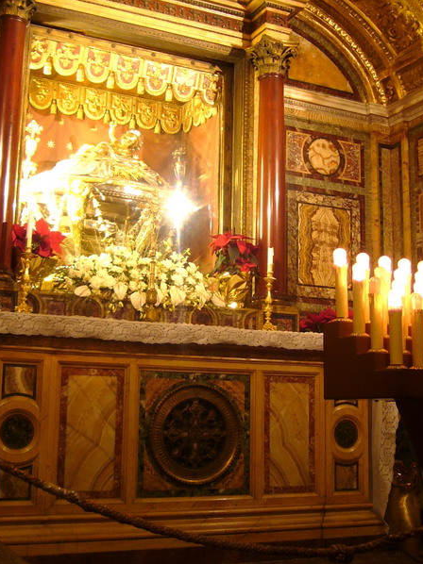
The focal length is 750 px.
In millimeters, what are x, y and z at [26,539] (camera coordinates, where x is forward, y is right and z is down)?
(4125, -1015, 1413)

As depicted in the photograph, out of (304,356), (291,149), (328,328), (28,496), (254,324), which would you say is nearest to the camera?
(328,328)

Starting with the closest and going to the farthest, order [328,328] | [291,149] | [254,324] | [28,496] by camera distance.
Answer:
[328,328], [28,496], [254,324], [291,149]

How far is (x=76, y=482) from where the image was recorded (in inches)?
173

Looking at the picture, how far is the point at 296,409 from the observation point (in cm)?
518

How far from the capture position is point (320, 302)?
772 centimetres

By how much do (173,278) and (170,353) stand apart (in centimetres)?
98

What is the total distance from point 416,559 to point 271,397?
1353 mm

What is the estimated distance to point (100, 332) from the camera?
15.0ft

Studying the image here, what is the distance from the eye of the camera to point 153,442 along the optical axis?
463 cm

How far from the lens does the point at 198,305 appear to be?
5.86 m

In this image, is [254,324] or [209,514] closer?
[209,514]

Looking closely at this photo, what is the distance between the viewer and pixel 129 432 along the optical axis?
4577 millimetres

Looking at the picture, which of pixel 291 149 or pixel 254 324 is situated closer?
pixel 254 324

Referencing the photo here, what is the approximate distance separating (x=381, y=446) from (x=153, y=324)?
1.96 metres

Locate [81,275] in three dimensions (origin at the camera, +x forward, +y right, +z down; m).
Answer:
(5.40, -0.94, -0.05)

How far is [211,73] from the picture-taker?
7.52m

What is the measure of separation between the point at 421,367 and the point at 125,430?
2.65m

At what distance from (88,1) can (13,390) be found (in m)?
4.00

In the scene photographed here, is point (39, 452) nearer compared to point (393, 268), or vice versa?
point (39, 452)

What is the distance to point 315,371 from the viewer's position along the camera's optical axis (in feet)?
17.4

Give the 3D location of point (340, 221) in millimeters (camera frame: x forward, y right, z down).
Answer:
(8003, 1385, -656)

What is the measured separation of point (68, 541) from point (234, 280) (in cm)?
311
